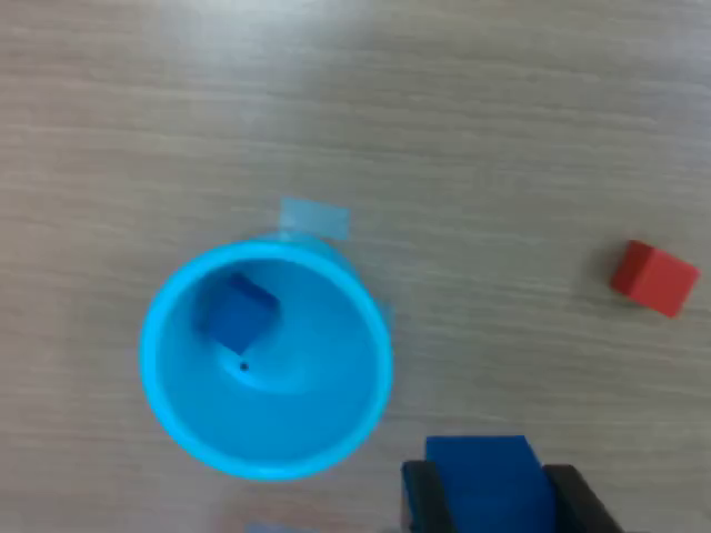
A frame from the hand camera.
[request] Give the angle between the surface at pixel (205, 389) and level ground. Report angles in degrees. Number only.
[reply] 89
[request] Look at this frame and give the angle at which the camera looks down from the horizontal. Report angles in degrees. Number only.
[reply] 77
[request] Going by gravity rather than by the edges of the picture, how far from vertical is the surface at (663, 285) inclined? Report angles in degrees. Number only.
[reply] 88
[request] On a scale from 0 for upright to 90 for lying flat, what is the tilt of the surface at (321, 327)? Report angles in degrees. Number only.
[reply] 82
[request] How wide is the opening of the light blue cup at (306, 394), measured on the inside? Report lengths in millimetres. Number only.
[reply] 91
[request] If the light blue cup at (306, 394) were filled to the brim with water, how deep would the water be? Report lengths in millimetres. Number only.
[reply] 67
